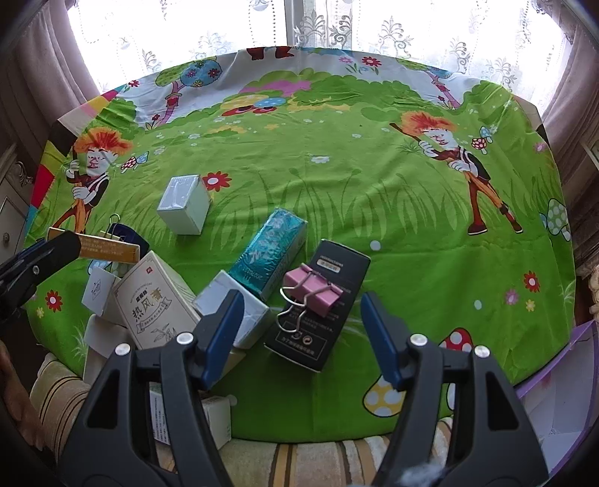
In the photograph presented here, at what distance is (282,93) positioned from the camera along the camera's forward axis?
37.3cm

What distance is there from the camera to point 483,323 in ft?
0.50

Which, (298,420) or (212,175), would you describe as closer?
(298,420)

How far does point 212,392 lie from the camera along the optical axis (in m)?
0.14

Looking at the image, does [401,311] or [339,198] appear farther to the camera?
[339,198]

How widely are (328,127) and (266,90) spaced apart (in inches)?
7.51

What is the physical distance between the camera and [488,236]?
200mm

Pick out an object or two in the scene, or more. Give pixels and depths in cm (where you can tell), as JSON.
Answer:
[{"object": "cartoon cloth", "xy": [374, 188], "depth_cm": 23.5}, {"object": "silver-white box", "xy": [185, 204], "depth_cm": 18.0}, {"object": "teal box", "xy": [270, 254], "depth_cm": 16.8}, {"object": "purple bin", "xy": [562, 374]}, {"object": "pink binder clip", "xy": [310, 287], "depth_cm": 13.0}, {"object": "black box", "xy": [342, 269], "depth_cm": 14.8}]

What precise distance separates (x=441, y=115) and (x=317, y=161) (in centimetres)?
28.7

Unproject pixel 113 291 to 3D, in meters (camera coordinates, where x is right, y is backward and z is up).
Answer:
(-0.143, -0.126, -0.044)

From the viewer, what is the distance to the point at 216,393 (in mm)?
137

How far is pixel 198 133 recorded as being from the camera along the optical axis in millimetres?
314

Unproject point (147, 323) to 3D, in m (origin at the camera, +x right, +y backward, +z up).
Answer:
(-0.102, -0.117, -0.059)

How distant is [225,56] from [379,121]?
15.00 inches

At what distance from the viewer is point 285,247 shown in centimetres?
17.2

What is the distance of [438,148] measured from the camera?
0.28m

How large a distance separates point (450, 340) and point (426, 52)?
0.63m

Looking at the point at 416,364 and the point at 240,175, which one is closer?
the point at 416,364
